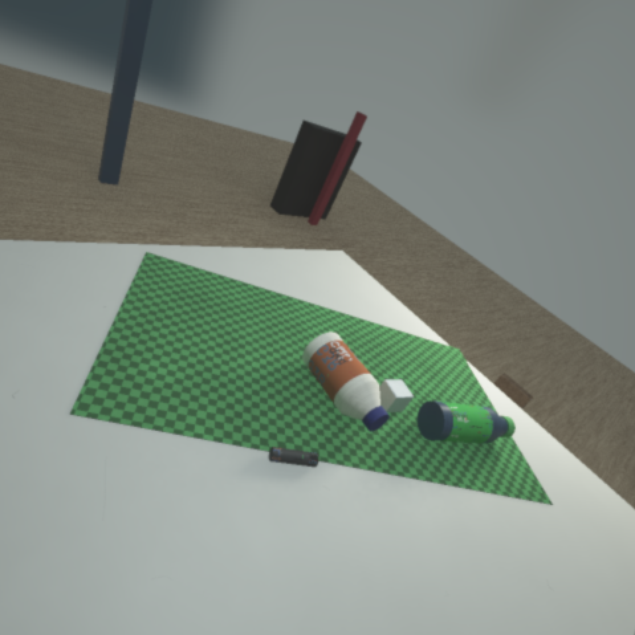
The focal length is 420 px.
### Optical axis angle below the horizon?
approximately 29°

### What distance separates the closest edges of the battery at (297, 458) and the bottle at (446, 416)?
approximately 6.9 inches

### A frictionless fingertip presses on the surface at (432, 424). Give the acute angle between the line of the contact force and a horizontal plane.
approximately 0°

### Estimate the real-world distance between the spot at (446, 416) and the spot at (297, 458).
approximately 8.2 inches

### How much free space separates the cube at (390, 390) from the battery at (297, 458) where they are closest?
approximately 5.9 inches

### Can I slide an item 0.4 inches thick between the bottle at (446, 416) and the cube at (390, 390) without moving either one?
yes

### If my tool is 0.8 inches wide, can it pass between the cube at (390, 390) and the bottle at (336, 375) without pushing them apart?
yes

